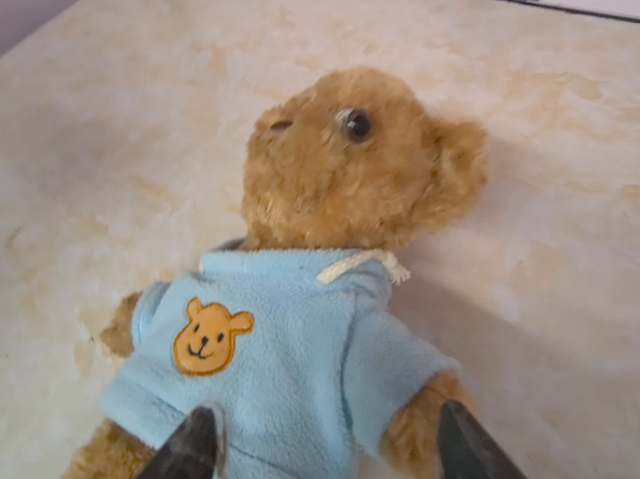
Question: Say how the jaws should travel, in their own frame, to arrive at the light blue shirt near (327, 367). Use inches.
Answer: Right by 0.1 inches, down by 1.3 inches, forward by 1.8 inches

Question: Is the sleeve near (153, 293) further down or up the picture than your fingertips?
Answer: Up

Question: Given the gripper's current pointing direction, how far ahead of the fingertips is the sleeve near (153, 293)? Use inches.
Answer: Approximately 3.7 inches

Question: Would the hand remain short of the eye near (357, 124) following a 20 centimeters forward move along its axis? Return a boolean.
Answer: False

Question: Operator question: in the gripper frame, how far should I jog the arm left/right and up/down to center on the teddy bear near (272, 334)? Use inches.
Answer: Left by 0.8 inches, down by 1.2 inches

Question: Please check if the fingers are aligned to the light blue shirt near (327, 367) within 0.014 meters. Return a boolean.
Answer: False

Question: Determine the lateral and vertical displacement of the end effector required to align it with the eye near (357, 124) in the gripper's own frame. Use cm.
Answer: Right by 1.8 centimeters, up by 4.1 centimeters

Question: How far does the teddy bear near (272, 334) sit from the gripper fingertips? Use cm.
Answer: Approximately 7.0 centimeters

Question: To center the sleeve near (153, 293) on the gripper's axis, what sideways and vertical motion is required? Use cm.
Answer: Left by 8.7 centimeters, down by 3.6 centimeters

